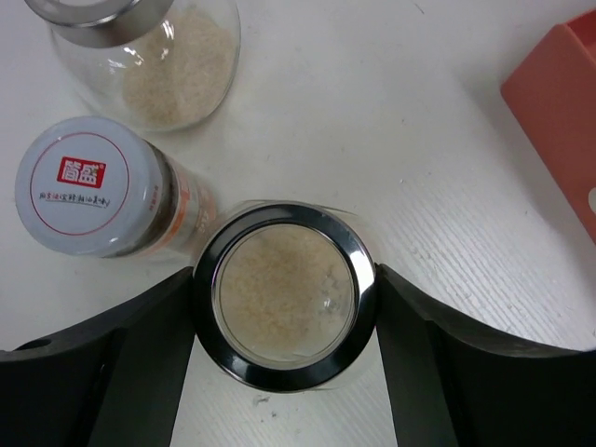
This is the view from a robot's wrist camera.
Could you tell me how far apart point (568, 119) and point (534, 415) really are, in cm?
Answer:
20.2 centimetres
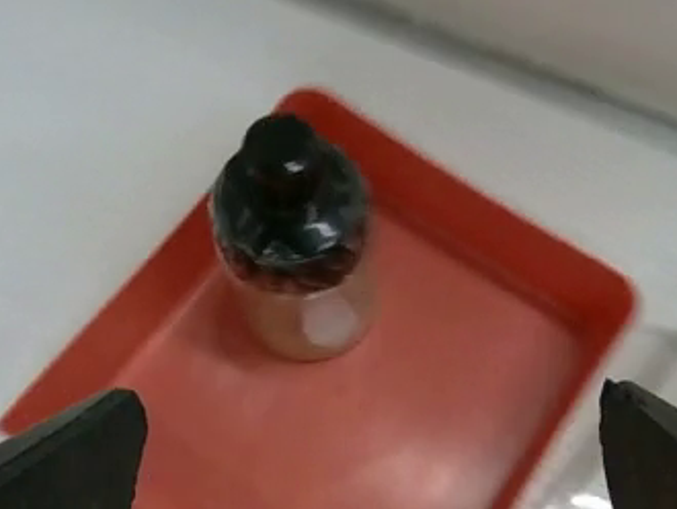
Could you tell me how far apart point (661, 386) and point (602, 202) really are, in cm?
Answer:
9.9 centimetres
